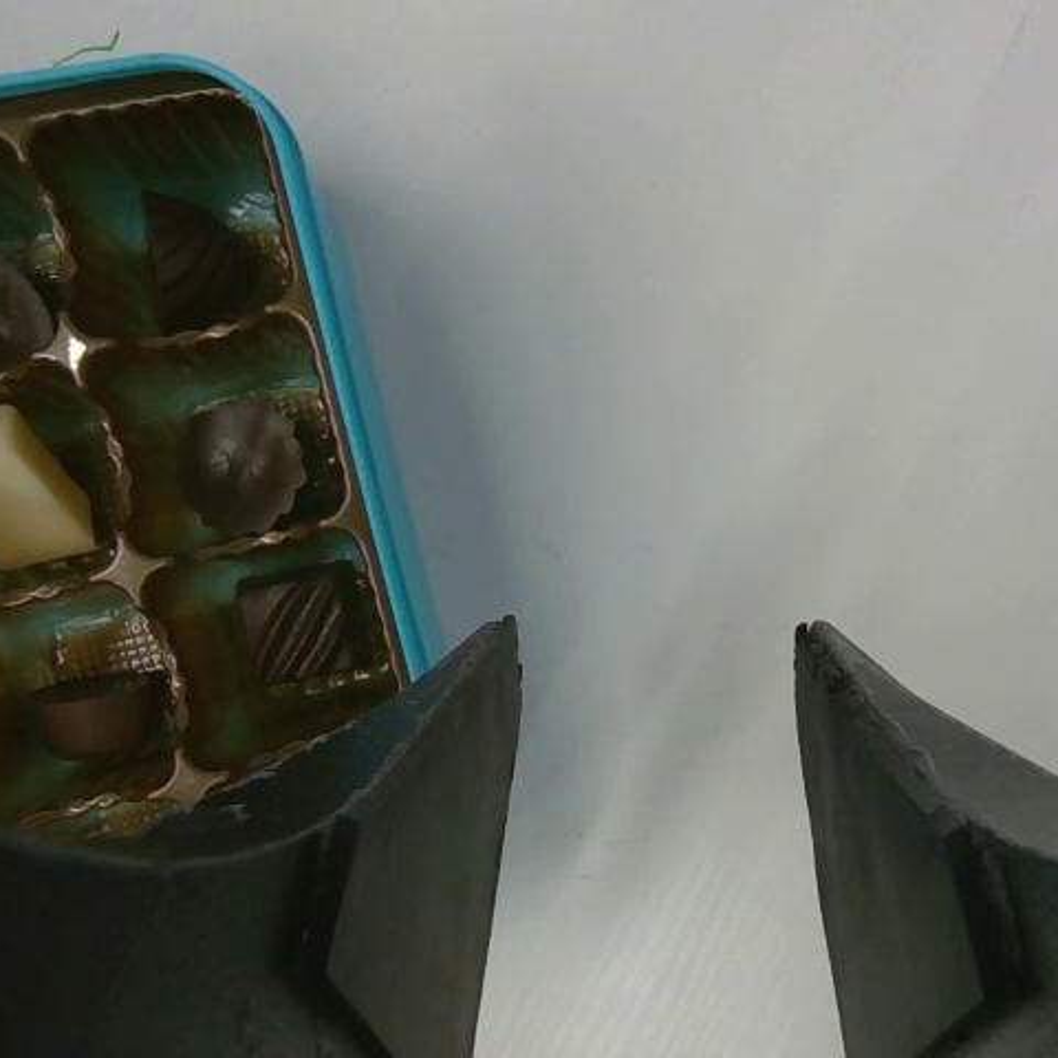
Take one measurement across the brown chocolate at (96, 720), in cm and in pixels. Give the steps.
Real size: about 1.8 cm
Opposite edges: (96, 677), (96, 761)
Size in the image = 761 - 677 = 84 px
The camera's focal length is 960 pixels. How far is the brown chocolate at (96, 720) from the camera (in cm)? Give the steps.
Depth = focal length * real size / size in the image = 960 * 1.8 / 84 = 20.6 cm
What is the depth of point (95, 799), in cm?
19.4
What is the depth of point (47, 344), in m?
0.189
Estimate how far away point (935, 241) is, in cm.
26.4
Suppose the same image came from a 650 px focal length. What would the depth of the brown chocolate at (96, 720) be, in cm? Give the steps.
Depth = focal length * real size / size in the image = 650 * 1.8 / 84 = 13.9 cm
